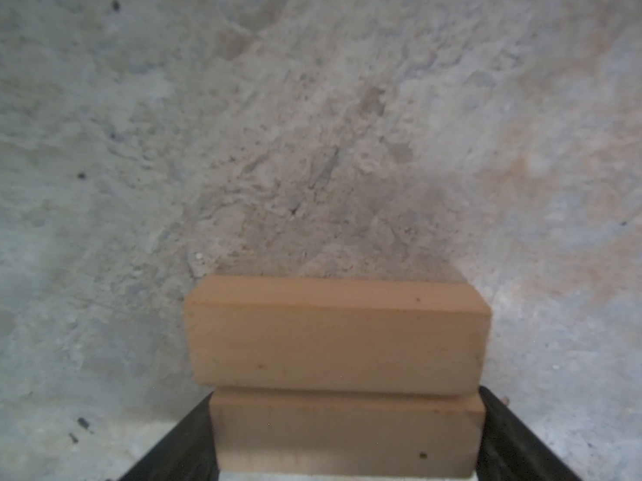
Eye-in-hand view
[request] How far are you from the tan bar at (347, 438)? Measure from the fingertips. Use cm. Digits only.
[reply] 1.7
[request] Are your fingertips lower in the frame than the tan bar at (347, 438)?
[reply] no
